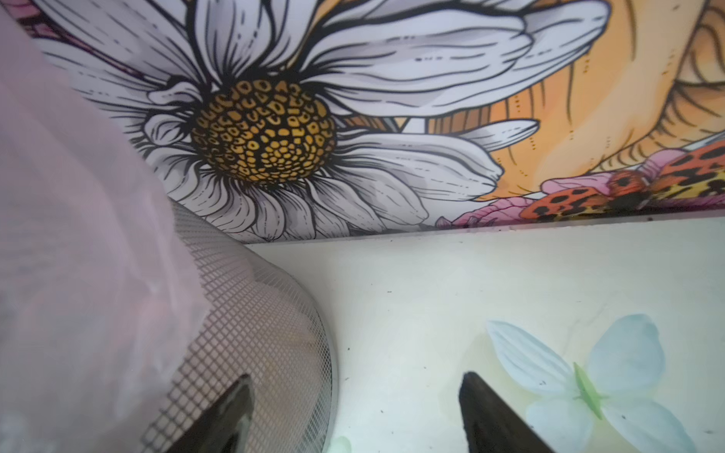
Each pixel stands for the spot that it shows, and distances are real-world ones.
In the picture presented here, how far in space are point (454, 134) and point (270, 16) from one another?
11.1 centimetres

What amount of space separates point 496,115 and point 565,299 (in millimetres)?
145

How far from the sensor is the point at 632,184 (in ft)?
0.64

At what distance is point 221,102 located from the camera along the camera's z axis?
14.4 cm

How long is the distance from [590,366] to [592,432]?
37 mm

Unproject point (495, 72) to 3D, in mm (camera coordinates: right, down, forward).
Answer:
(63, -68, 127)

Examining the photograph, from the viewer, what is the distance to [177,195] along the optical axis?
22.3 cm

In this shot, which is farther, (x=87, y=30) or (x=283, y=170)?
(x=283, y=170)

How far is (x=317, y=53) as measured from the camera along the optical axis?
4.74 inches

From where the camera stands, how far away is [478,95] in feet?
0.45

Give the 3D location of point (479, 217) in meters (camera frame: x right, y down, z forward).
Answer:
(0.109, -0.007, 0.243)

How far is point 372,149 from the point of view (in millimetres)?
173

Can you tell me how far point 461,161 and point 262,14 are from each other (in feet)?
0.45

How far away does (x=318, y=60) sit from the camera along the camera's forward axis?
124 millimetres

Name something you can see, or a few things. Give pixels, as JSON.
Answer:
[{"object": "mesh bin", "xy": [254, 334]}]

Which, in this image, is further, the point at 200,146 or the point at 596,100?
the point at 200,146

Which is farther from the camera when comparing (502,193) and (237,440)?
(502,193)

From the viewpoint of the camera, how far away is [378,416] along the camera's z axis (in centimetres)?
19.4
